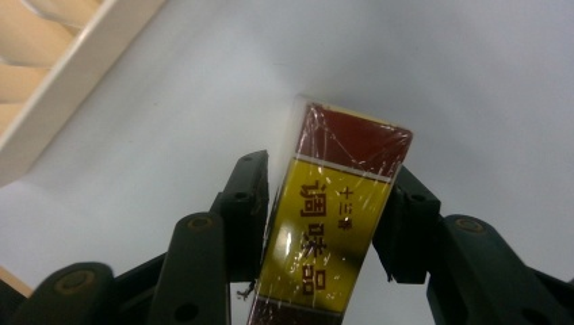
Q: what is distance of the point at (141, 245) to the camera
A: 205 millimeters.
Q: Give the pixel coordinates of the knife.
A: Not in view.
Q: How far off is the point at (321, 283) from the point at (196, 137)?
A: 133 millimeters.
